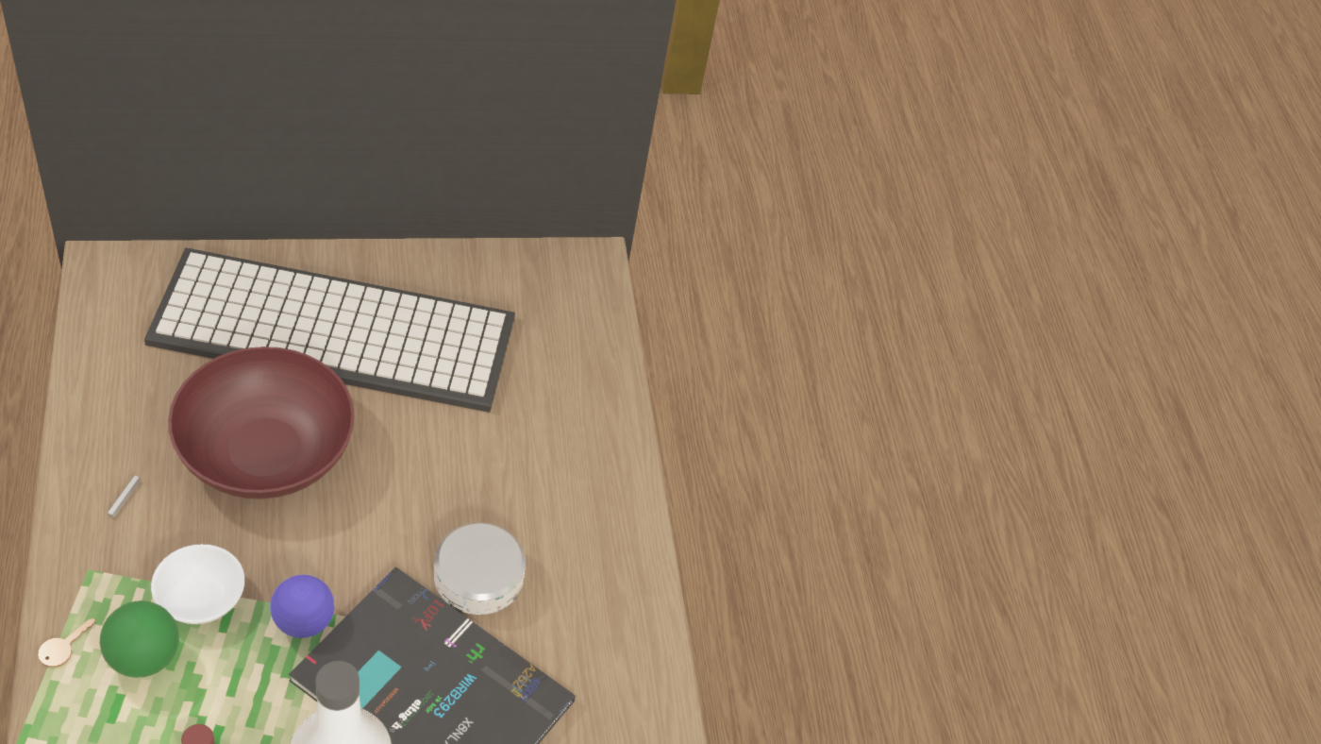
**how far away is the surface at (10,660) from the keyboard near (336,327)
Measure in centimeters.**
86 centimeters

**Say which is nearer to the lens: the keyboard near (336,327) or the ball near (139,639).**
the ball

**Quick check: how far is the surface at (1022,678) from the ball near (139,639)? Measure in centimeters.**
142 centimeters

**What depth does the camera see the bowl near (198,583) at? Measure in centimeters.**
149 centimeters

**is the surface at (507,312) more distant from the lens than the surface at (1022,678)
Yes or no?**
no

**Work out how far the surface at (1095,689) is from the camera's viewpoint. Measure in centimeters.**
239 centimeters

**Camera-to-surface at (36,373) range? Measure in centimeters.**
248 centimeters

